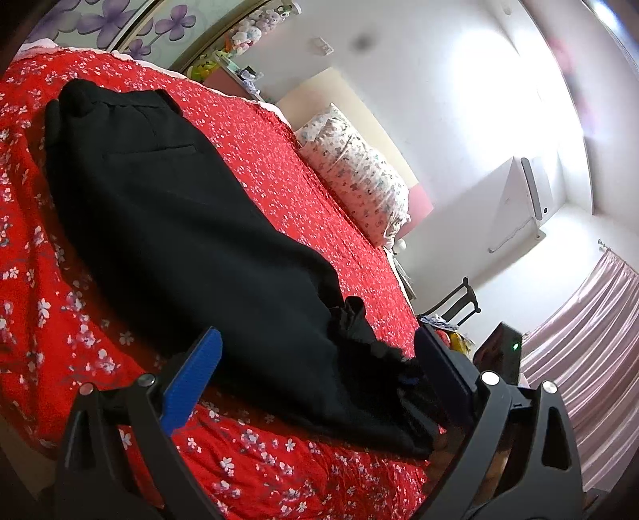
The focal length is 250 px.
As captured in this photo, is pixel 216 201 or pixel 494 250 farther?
pixel 494 250

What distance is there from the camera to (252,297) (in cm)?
16.7

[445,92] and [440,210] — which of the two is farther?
[440,210]

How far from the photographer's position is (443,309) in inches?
82.07

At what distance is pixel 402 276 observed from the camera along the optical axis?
77.67 inches

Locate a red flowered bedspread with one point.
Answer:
(280,160)

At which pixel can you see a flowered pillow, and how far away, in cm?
(355, 172), 115.4 cm

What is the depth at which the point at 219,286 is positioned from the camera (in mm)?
144

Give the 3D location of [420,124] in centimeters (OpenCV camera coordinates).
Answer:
(85.3, -113.5, 169.0)

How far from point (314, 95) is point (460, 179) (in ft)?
4.866

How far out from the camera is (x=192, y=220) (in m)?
0.153

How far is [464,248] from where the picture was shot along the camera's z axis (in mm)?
2256

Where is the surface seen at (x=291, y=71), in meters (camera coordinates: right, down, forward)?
(-0.202, -1.453, 1.459)

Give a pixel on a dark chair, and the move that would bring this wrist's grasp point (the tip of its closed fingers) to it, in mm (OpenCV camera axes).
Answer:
[462, 302], offset (1351, 352, 1861)

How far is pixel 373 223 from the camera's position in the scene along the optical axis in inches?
49.69

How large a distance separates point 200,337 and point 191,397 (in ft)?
0.093

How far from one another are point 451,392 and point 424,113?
2192 mm

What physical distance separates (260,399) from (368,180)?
1187 mm

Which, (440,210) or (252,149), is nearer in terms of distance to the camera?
(252,149)

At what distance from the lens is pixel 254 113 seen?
0.835 meters
